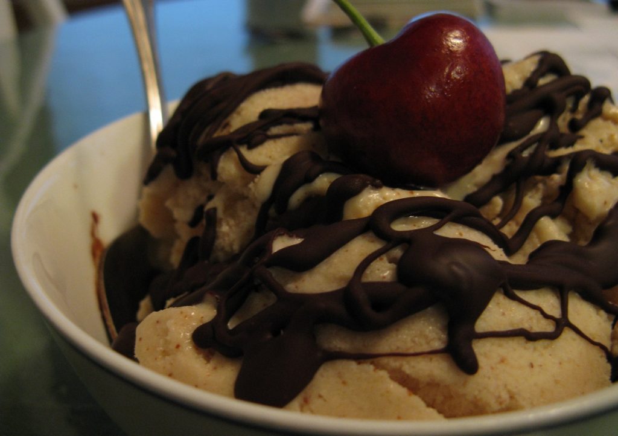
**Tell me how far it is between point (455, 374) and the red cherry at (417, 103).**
3.5 cm.

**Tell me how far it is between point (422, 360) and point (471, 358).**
0.6 cm.

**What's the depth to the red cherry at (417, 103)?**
11.1 cm.

